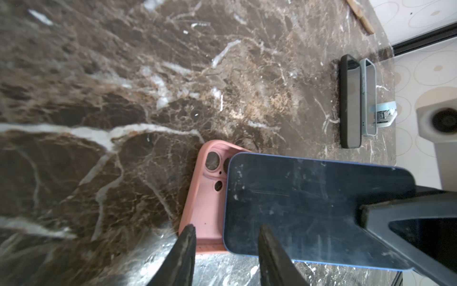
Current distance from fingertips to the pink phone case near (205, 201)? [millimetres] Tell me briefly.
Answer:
Around 30 mm, I'd say.
